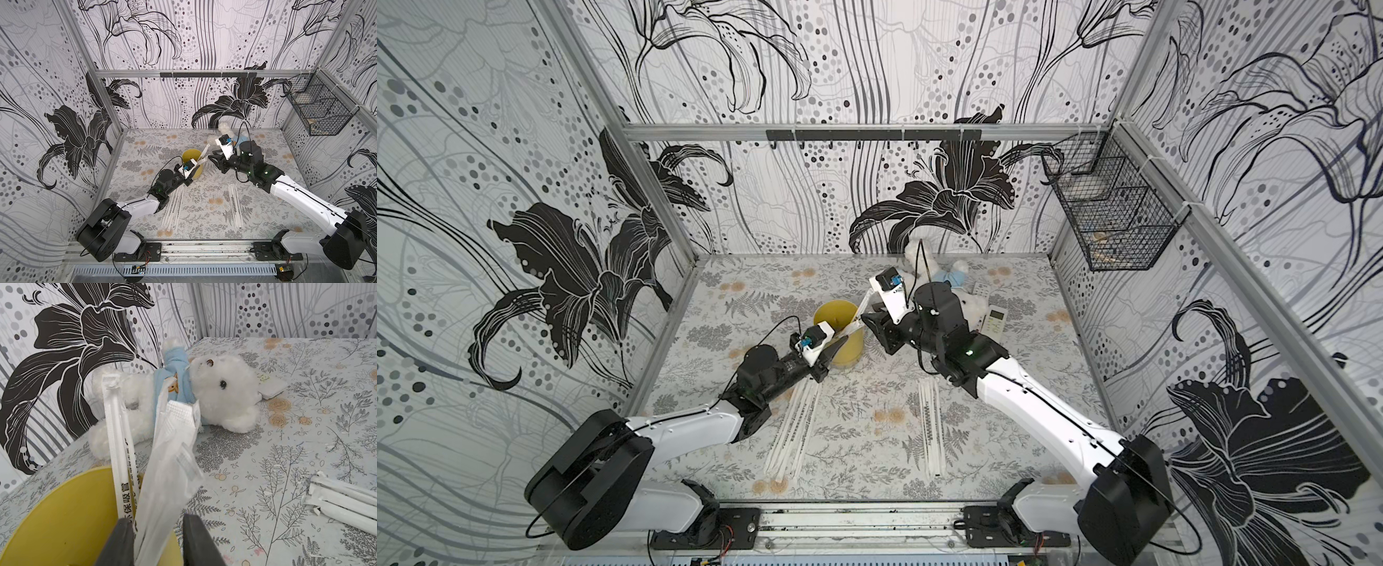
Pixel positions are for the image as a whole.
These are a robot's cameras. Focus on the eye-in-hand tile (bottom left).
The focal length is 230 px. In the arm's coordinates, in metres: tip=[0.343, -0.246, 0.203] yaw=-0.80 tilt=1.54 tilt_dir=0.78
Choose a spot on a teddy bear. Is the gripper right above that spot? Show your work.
Teddy bear: pixel (220, 388)
Where the gripper would land: (157, 530)
Offset right in the image ≈ 0.079 m
Offset up in the image ≈ 0.271 m
Image right, in the arm's axes = (cos(yaw), sin(yaw)) = (cos(-0.80), sin(-0.80)) = (0.697, -0.717)
Image up, in the arm's axes = (-sin(yaw), cos(yaw)) = (0.717, 0.697)
Move = offset right × image right + offset up × image up = 0.079 × (0.697, -0.717) + 0.271 × (0.717, 0.697) = (0.249, 0.132) m
New position = tip + move = (0.343, -0.246) + (0.249, 0.132) = (0.592, -0.114) m
Length of the move = √(0.249² + 0.132²) = 0.282 m
Lined up (within 0.02 m)? 0.282 ≥ 0.02, so no
